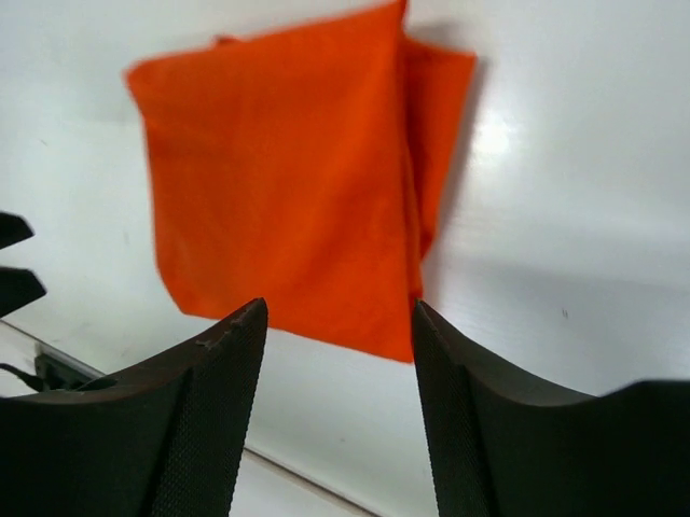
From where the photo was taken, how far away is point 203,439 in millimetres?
89

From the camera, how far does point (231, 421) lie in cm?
10.9

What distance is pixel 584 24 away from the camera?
19.6 centimetres

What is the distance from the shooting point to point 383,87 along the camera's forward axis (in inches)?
8.33

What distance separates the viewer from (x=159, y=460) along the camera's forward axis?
0.07 meters

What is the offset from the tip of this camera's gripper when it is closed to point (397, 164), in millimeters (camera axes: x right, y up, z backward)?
(28, 66, -68)

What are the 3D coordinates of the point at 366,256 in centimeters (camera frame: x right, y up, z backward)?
(0.6, -0.1, -24.1)

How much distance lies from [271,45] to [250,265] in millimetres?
134

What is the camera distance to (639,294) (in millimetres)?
210

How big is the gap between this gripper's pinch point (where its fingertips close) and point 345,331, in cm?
11.8

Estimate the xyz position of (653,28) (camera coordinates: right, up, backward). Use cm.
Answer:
(13.2, 10.0, -18.5)

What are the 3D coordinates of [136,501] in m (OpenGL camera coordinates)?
(-0.035, -0.040, -0.067)

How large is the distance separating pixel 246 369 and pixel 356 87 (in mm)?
159

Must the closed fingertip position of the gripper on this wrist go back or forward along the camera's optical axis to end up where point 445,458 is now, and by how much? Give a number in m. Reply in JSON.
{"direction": "back", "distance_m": 0.053}

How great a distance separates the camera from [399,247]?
0.23 meters

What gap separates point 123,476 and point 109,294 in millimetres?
419

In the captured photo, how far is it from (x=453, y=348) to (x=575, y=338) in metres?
0.16

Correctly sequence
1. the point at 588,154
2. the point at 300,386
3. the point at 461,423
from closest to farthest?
the point at 461,423
the point at 588,154
the point at 300,386

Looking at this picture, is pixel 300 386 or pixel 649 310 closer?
pixel 649 310

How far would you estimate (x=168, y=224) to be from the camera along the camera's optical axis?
0.31 metres

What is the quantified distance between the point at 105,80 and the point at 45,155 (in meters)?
0.13

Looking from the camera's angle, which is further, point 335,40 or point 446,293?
point 446,293

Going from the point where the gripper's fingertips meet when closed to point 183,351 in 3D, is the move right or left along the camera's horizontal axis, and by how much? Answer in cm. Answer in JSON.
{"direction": "left", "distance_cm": 3.4}

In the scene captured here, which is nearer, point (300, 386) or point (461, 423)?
point (461, 423)

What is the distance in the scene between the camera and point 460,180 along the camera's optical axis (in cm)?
23.8

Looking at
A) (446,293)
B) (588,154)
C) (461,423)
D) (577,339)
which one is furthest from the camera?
(446,293)

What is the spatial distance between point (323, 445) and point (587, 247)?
24.0 cm
